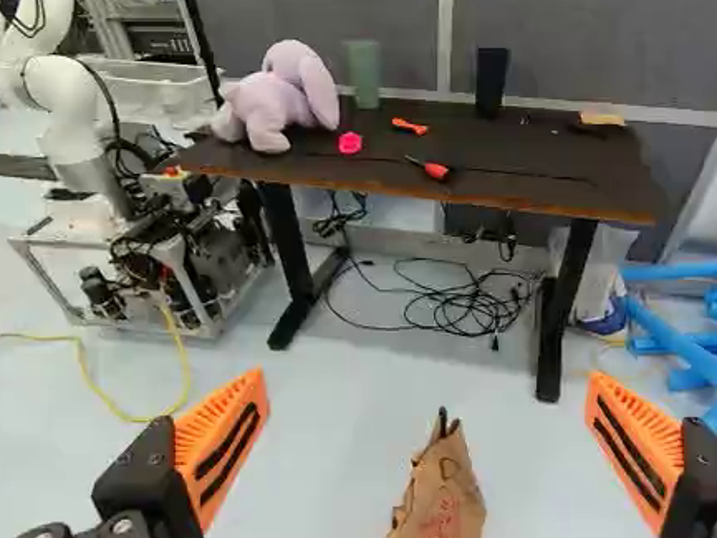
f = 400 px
Between the bench at (562, 184) and the spot at pixel (7, 426), the one lying at greater depth is the spot at pixel (7, 426).
The distance from the bench at (562, 184) to the spot at pixel (512, 336) is 646 millimetres.
Of the spot at pixel (596, 285) and the spot at pixel (149, 42), the one sitting further away is the spot at pixel (149, 42).
From the viewpoint of this photo, the spot at pixel (706, 295) is 1162 millimetres away.
Measured from the camera, the spot at pixel (659, 340) is 1070 millimetres away.
